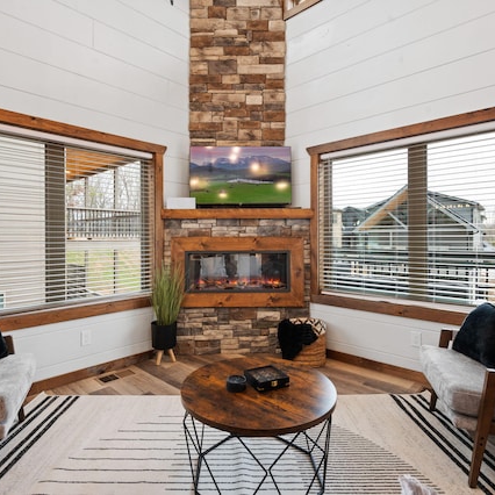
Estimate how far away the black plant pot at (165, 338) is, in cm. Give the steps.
Endpoints: (156, 320), (156, 350)
Physical span ≈ 29.5 cm
Span in the image = 350 - 320 = 30 px
Focal length ≈ 350 px
Distance = focal length · physical span / span in the image = 350 · 29.5 / 30 = 344.2 cm
